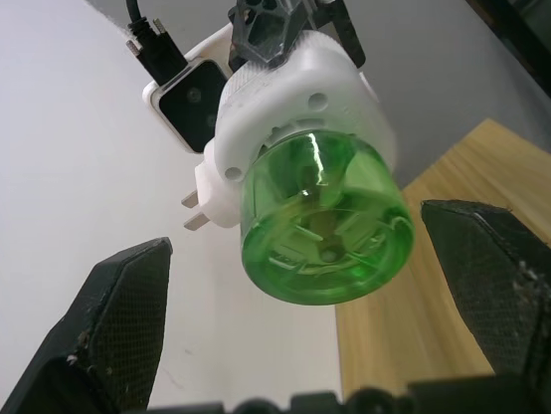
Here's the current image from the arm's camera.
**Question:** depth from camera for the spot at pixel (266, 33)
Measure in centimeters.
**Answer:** About 13.5 centimeters

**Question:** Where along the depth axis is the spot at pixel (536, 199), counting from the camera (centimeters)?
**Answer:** About 39.4 centimeters

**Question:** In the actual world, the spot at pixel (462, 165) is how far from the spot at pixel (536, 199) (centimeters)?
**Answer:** About 14.2 centimeters

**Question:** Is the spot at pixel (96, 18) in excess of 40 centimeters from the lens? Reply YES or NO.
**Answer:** YES

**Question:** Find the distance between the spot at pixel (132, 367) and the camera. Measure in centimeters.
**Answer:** About 7.2 centimeters

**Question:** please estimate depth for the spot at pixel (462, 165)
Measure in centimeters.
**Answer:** About 52.7 centimeters

